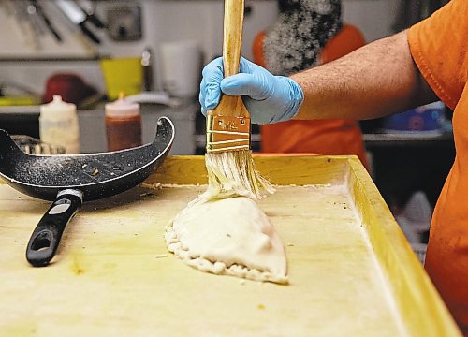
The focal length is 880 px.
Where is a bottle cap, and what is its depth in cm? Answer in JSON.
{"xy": [57, 108], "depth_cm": 170.9}
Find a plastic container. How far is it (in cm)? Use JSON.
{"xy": [60, 124], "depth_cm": 171.0}
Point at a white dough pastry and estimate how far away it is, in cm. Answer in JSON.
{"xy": [228, 240], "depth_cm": 126.4}
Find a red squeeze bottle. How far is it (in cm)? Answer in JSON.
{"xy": [123, 124], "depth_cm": 171.5}
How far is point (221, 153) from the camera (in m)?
1.364
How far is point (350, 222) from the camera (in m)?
1.378
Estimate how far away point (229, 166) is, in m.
1.373
